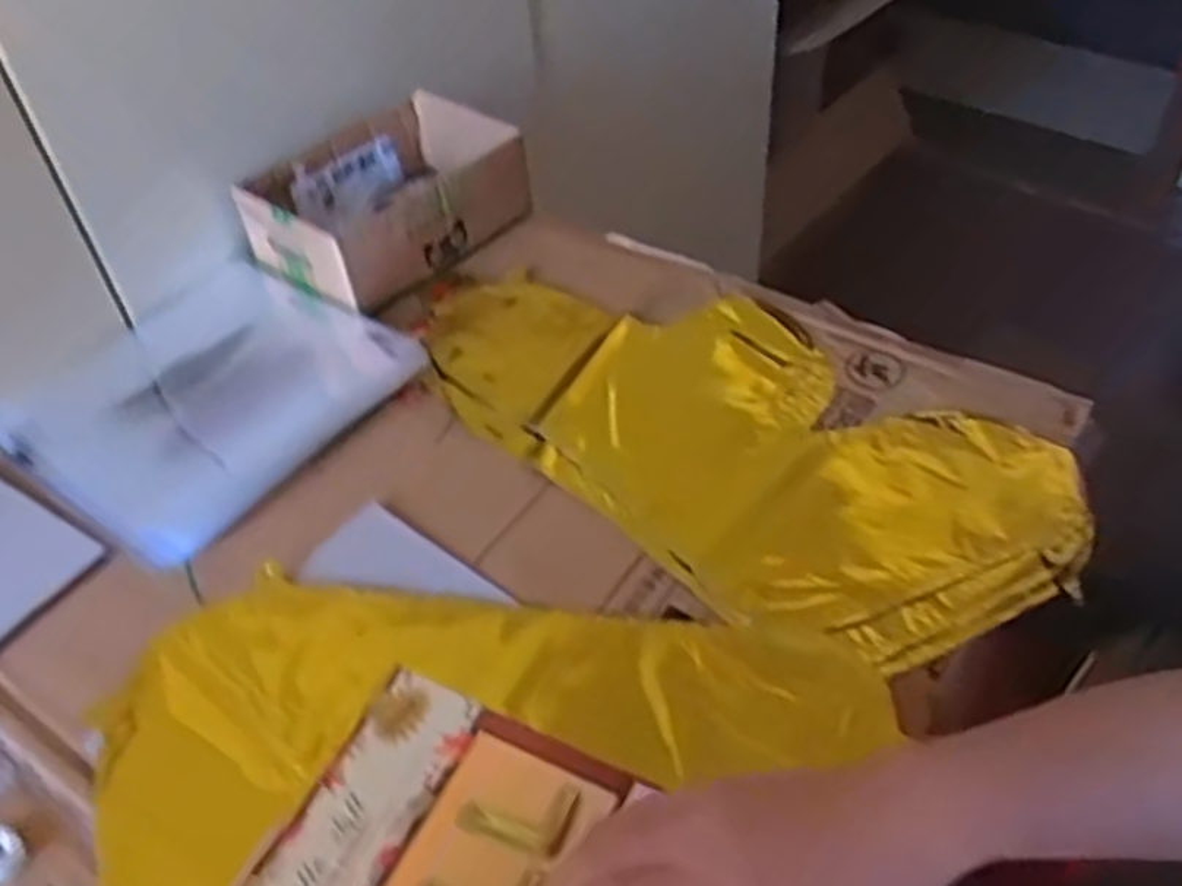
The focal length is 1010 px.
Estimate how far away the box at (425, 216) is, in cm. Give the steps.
Opposite edges: (259, 264), (518, 128)
Physical size: about 22.5 cm
Apparent size = sqrt((518 - 259)^2 + (264 - 128)^2) = 293 px
Distance from the camera = focal length * physical size / apparent size = 1010 * 22.5 / 293 = 77.6 cm
